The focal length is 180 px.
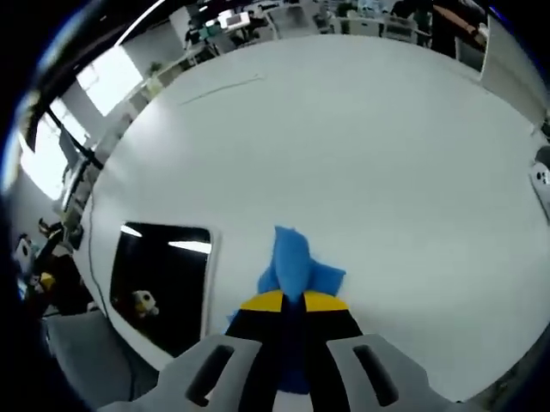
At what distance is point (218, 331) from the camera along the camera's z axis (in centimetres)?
13.6

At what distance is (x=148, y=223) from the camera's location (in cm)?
21.3

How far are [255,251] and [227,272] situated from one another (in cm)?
3.6

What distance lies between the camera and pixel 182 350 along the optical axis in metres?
0.127

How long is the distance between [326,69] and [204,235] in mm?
407

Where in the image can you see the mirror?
(162, 283)

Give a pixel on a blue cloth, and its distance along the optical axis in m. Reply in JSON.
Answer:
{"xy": [292, 261], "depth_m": 0.111}

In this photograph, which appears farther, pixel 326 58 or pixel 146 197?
pixel 326 58

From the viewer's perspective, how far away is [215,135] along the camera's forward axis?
0.871 ft

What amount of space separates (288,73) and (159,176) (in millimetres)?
350

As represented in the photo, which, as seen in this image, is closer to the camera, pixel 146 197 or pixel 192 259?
pixel 192 259

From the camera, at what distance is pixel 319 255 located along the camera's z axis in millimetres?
151

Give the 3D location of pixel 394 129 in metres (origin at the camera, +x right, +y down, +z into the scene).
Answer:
(0.148, -0.109, 0.193)

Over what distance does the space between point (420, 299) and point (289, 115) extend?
11.00 inches

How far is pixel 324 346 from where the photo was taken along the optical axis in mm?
56

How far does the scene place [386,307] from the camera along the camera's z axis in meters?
0.117

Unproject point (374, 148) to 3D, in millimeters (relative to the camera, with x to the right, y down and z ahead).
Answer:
(106, -73, 186)

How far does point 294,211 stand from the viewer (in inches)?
6.85

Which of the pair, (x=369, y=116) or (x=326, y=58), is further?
(x=326, y=58)

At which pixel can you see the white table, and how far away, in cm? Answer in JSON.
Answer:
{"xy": [369, 163], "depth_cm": 17.9}
